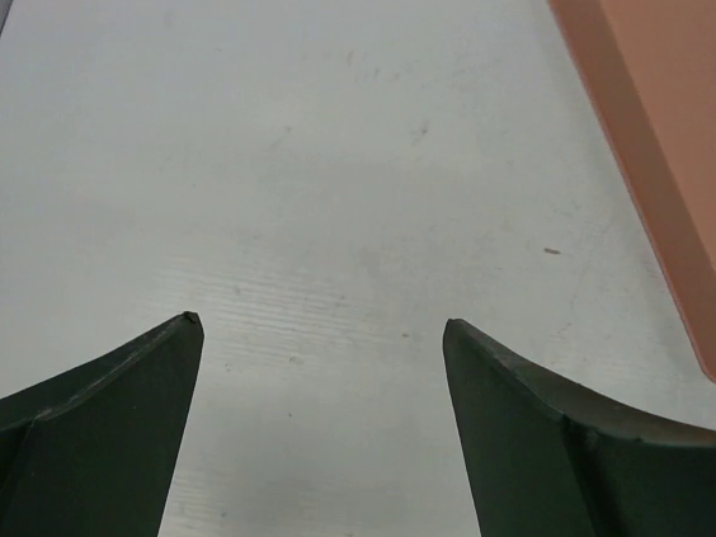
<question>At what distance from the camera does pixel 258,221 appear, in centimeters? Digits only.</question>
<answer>31.8</answer>
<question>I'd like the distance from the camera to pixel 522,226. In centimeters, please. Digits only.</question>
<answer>35.3</answer>
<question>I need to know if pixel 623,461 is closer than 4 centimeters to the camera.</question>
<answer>Nope.</answer>
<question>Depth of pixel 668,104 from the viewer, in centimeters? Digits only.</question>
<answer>34.8</answer>
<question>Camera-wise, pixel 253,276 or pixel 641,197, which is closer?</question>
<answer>pixel 253,276</answer>
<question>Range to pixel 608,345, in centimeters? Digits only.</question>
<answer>34.7</answer>
